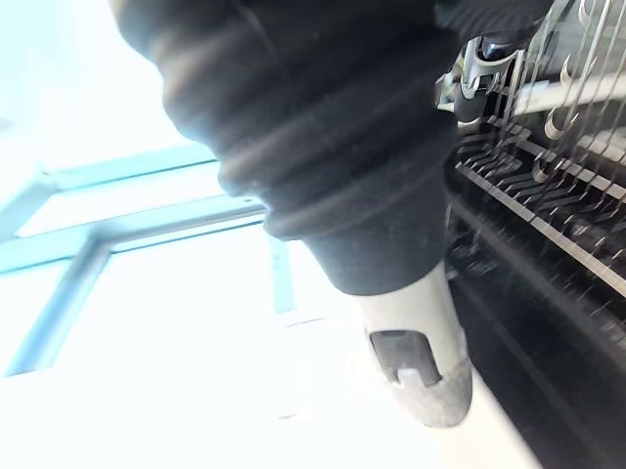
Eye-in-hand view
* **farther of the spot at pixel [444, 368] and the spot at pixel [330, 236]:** the spot at pixel [444, 368]
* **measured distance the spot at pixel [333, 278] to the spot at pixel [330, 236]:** 0.6 inches
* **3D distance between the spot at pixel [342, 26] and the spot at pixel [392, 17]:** 0.3 inches
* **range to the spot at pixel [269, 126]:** 2.1 inches
